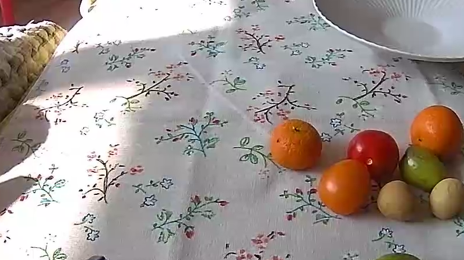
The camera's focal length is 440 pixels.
gripper aperture needed for the orange tomato seen at 344,189? Reply in plain English.
Just about 34 mm.
What width must the gripper clear to close on the red tomato seen at 376,150? Reply in plain English.
My estimate is 36 mm.
